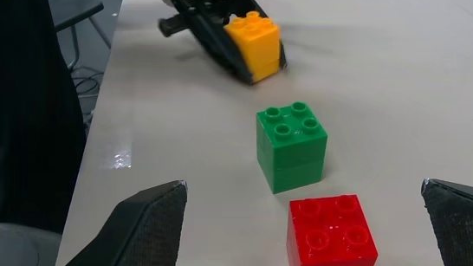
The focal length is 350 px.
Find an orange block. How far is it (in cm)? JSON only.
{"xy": [255, 34], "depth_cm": 24.7}
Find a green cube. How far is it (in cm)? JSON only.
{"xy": [291, 138], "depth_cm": 17.6}
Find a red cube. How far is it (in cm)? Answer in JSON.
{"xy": [332, 251], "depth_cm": 13.2}
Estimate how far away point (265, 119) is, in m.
0.184
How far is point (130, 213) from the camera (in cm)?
7.2
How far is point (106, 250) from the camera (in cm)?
6.2
